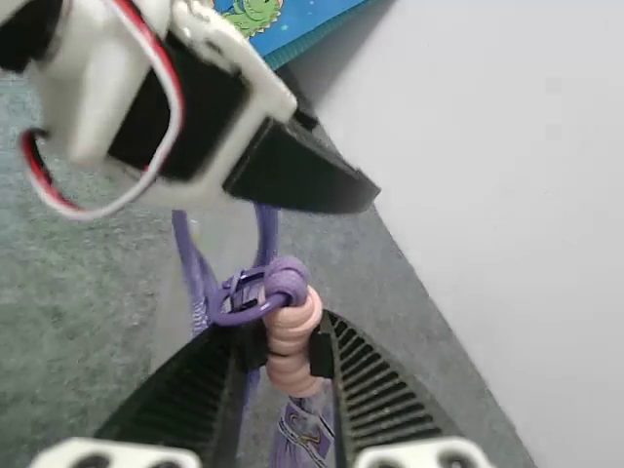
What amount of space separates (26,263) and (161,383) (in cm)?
29.6

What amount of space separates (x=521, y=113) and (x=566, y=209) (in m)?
0.107

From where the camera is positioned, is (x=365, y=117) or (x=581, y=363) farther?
(x=365, y=117)

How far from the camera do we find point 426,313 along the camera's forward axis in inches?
20.60

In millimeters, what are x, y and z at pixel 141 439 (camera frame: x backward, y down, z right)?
(-76, 35, -31)

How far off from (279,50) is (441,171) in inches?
9.62

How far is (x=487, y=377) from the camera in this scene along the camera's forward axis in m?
0.510

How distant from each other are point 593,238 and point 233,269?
13.43 inches

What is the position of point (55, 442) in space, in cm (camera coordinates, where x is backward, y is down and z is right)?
(-27.1, 12.8, -16.4)

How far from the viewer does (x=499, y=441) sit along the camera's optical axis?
1.521 feet

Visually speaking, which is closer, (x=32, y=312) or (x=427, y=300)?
(x=32, y=312)

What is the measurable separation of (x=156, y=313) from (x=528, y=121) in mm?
396

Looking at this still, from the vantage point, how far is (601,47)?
1.300ft

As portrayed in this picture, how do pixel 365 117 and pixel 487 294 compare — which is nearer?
pixel 487 294

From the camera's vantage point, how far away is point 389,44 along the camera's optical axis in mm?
546

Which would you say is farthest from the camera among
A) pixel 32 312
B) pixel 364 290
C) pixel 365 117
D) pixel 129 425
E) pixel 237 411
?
pixel 365 117

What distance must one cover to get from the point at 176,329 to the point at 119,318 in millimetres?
43

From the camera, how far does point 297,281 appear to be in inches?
4.38

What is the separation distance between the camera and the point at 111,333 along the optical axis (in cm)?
32.5

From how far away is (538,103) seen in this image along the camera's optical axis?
0.437 meters

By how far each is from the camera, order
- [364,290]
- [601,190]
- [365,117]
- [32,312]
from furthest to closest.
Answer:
[365,117]
[364,290]
[601,190]
[32,312]

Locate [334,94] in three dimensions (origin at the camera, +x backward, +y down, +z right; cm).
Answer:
(-61.9, -19.8, 1.9)

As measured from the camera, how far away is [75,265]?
340 millimetres
